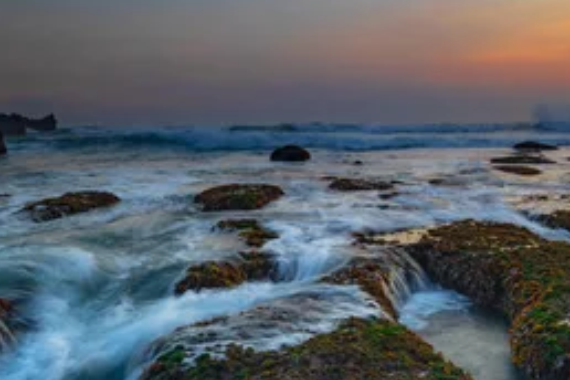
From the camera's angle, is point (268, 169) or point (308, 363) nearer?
point (308, 363)

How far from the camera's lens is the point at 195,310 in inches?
384

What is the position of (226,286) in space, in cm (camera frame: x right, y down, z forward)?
(-97, 172, 1089)

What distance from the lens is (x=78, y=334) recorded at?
9.64 meters

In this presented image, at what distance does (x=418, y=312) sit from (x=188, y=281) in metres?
4.07

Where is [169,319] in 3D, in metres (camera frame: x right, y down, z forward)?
(-1.70, 1.99, 9.50)

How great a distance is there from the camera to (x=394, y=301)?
33.0ft

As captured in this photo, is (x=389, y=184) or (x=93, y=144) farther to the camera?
(x=93, y=144)

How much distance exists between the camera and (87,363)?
28.0 ft

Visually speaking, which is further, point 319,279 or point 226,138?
point 226,138

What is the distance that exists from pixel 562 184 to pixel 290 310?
823 inches

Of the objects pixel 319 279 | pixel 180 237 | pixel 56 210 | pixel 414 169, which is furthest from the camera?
pixel 414 169

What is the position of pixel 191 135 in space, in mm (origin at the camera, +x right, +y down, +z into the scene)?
(-11286, -6663, 79019)

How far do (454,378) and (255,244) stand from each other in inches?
311

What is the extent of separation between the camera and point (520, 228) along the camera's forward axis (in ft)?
45.6

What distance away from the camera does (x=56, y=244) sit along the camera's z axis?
14.7 metres

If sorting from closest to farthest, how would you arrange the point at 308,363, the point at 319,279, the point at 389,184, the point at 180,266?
the point at 308,363 → the point at 319,279 → the point at 180,266 → the point at 389,184

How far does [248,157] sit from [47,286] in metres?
38.8

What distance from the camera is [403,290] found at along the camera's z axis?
10664 mm

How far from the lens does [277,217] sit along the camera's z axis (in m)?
17.4

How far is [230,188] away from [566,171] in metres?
20.5

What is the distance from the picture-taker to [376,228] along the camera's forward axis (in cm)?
1519

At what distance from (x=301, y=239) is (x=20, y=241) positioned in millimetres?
6524
